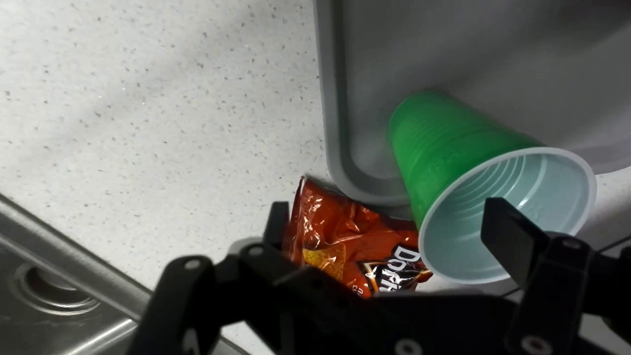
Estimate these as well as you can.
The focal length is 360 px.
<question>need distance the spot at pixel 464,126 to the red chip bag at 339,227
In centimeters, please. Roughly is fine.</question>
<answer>13 centimeters</answer>
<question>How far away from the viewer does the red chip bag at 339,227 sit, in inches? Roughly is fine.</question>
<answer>11 inches</answer>
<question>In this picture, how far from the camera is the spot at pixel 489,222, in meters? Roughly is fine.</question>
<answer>0.15 meters</answer>
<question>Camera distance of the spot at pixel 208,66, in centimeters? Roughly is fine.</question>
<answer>24 centimeters</answer>
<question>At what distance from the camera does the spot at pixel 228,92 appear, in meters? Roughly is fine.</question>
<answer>0.25 meters</answer>
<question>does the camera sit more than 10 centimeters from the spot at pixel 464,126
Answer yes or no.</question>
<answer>yes</answer>
